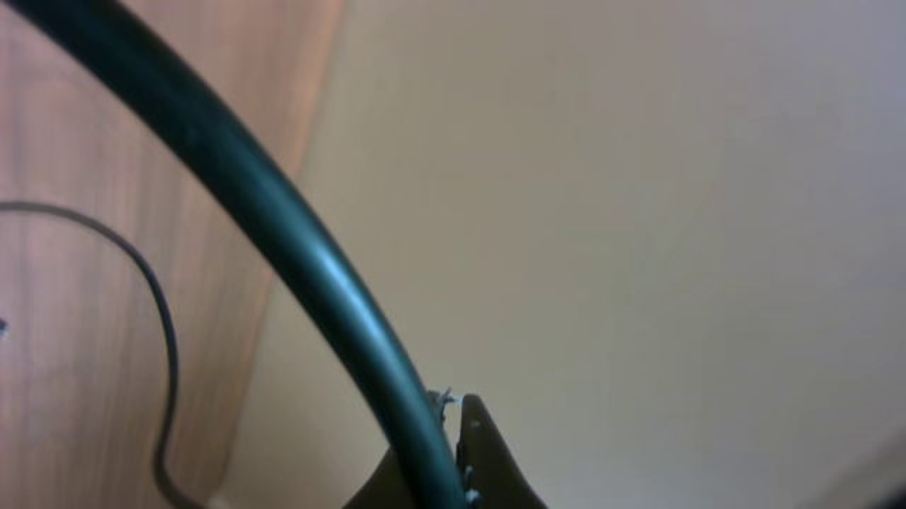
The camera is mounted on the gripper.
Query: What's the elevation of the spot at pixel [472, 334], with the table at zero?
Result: 0.343 metres
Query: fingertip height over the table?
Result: 0.435 metres
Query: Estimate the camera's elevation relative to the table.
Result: 0.445 metres
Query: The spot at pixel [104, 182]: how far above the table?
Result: 0.000 metres
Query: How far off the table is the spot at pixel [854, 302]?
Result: 0.655 metres
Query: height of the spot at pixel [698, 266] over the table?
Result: 0.525 metres
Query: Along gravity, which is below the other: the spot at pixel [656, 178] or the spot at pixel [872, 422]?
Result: the spot at pixel [656, 178]
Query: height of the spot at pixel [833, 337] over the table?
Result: 0.663 metres
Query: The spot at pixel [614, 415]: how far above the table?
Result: 0.545 metres
